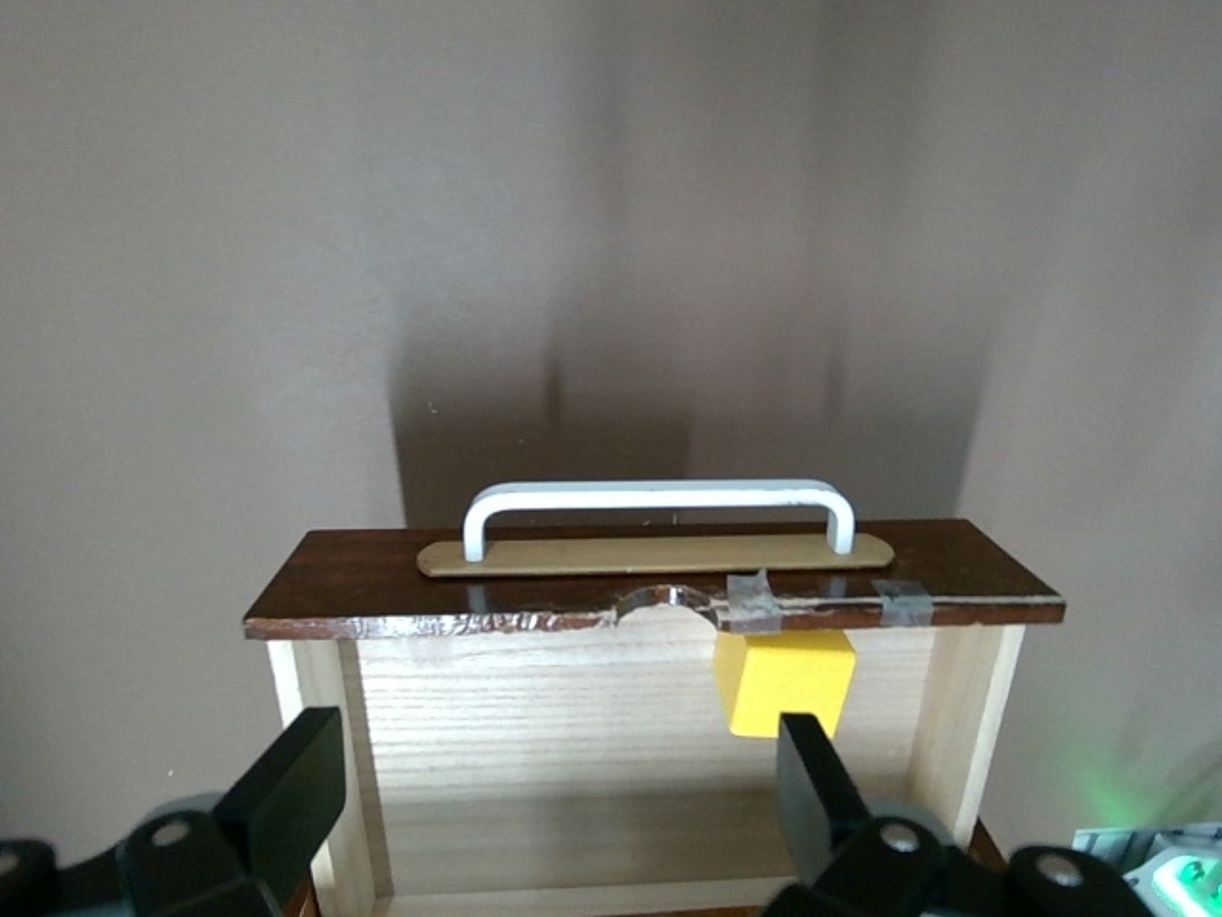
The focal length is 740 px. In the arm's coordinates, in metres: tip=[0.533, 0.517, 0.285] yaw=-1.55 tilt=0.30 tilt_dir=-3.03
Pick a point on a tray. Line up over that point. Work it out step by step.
Tray: pixel (537, 746)
Going straight down, the gripper lands at: (576, 363)
Gap right in the image ≈ -0.025 m
Gap up in the image ≈ -0.174 m
Image right, in the arm's axes = (cos(yaw), sin(yaw)) = (cos(-1.55), sin(-1.55)) = (0.021, -1.000)
Image up, in the arm's axes = (-sin(yaw), cos(yaw)) = (1.000, 0.021)
Move = gap right × image right + gap up × image up = -0.025 × (0.021, -1.000) + (-0.174) × (1.000, 0.021) = (-0.175, 0.021) m
Target = tip + move = (0.533, 0.517) + (-0.175, 0.021) = (0.358, 0.538) m
Distance to move = √((-0.175)² + 0.021²) = 0.176 m
Already lined up (within 0.02 m)? 0.176 ≥ 0.02, so no
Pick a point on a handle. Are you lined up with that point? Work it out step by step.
Handle: pixel (659, 503)
Going straight down, the gripper lands at: (576, 363)
Gap right in the image ≈ 0.035 m
Gap up in the image ≈ -0.020 m
Image right, in the arm's axes = (cos(yaw), sin(yaw)) = (cos(-1.55), sin(-1.55)) = (0.021, -1.000)
Image up, in the arm's axes = (-sin(yaw), cos(yaw)) = (1.000, 0.021)
Move = gap right × image right + gap up × image up = 0.035 × (0.021, -1.000) + (-0.020) × (1.000, 0.021) = (-0.019, -0.035) m
Target = tip + move = (0.533, 0.517) + (-0.019, -0.035) = (0.514, 0.482) m
Distance to move = √((-0.019)² + (-0.035)²) = 0.040 m
Lined up (within 0.02 m)? 0.040 ≥ 0.02, so no
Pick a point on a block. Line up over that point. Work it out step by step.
Block: pixel (781, 682)
Going straight down, the gripper lands at: (576, 363)
Gap right in the image ≈ 0.089 m
Gap up in the image ≈ -0.101 m
Image right, in the arm's axes = (cos(yaw), sin(yaw)) = (cos(-1.55), sin(-1.55)) = (0.021, -1.000)
Image up, in the arm's axes = (-sin(yaw), cos(yaw)) = (1.000, 0.021)
Move = gap right × image right + gap up × image up = 0.089 × (0.021, -1.000) + (-0.101) × (1.000, 0.021) = (-0.099, -0.091) m
Target = tip + move = (0.533, 0.517) + (-0.099, -0.091) = (0.434, 0.426) m
Distance to move = √((-0.099)² + (-0.091)²) = 0.134 m
Already lined up (within 0.02 m)? 0.134 ≥ 0.02, so no
